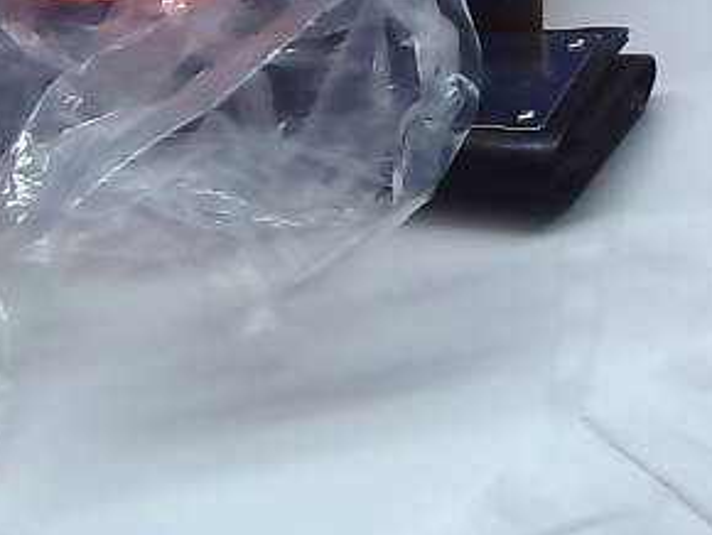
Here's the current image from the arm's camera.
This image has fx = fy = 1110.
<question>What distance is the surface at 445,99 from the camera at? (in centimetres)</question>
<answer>31.2 centimeters</answer>
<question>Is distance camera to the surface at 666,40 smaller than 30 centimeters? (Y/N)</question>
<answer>N</answer>
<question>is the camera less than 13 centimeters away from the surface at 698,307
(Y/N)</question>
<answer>N</answer>
